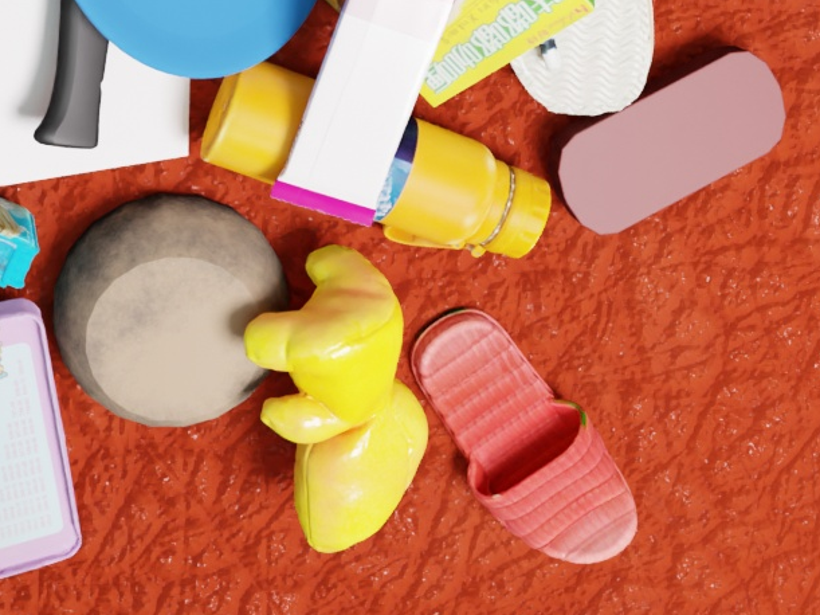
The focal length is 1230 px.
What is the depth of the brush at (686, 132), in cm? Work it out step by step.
Edge pixels: (563, 199), (780, 87)
Actual size across the line of sight ≈ 17.5 cm
Size in pixels = sqrt((780 - 563)^2 + (199 - 87)^2) = 244 px
Depth = focal length * actual size / size in pixels = 1230 * 17.5 / 244 = 88.2 cm
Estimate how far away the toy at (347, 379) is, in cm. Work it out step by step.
Edge pixels: (308, 255), (374, 534)
Actual size across the line of sight ≈ 19.5 cm
Size in pixels = sqrt((374 - 308)^2 + (534 - 255)^2) = 287 px
Depth = focal length * actual size / size in pixels = 1230 * 19.5 / 287 = 83.6 cm
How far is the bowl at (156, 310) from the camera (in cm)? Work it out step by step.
Edge pixels: (53, 303), (286, 303)
Actual size across the line of sight ≈ 15.8 cm
Size in pixels = 286 - 53 = 233 px
Depth = focal length * actual size / size in pixels = 1230 * 15.8 / 233 = 83.4 cm
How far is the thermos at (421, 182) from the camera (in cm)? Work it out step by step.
Edge pixels: (210, 107), (543, 230)
Actual size across the line of sight ≈ 24.1 cm
Size in pixels = sqrt((543 - 210)^2 + (230 - 107)^2) = 355 px
Depth = focal length * actual size / size in pixels = 1230 * 24.1 / 355 = 83.5 cm
